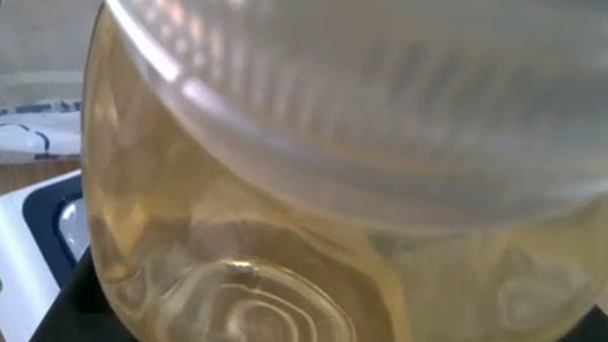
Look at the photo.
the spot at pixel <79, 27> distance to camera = 34.2 cm
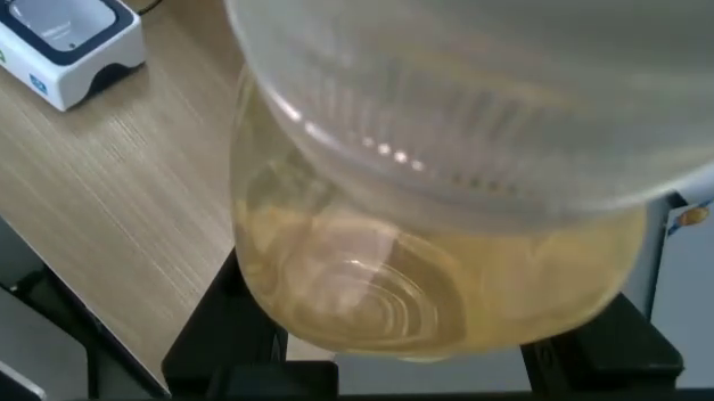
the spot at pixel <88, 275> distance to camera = 34.5 cm
